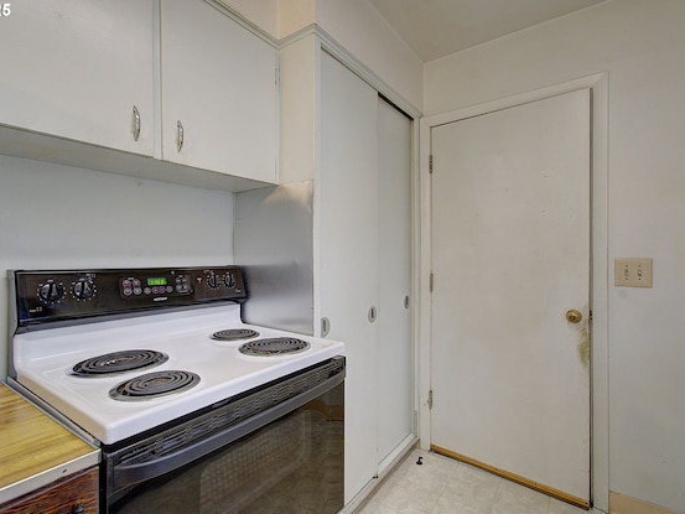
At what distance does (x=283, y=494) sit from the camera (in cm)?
94

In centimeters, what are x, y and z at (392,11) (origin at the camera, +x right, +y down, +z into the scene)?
(25, -124, 167)

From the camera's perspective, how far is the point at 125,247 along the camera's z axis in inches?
49.2

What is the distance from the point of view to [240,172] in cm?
128

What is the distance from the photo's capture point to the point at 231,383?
82 centimetres

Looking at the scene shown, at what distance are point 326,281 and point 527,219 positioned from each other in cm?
117

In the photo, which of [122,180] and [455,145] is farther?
[455,145]

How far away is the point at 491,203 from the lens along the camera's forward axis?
1.87 metres

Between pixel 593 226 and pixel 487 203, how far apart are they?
518 mm

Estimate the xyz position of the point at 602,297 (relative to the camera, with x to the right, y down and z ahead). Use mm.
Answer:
(1263, 198, 1570)

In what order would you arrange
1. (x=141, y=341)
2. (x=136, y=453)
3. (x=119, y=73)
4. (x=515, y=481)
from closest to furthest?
(x=136, y=453), (x=119, y=73), (x=141, y=341), (x=515, y=481)

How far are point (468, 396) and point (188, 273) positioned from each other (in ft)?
5.52

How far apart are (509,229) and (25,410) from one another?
6.60 ft

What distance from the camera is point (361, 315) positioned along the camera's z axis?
1.61m

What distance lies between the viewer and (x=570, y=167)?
5.38ft

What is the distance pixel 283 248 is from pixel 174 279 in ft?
1.43

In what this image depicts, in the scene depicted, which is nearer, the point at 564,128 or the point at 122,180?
the point at 122,180

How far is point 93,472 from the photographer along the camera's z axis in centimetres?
61

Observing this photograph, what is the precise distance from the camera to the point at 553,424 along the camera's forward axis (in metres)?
1.69

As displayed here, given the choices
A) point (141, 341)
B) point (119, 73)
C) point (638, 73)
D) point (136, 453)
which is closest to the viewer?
point (136, 453)

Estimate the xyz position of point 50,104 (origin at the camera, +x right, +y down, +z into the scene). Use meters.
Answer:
(-0.71, -0.37, 0.83)

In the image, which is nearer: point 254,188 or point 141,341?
point 141,341

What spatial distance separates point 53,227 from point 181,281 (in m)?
0.42
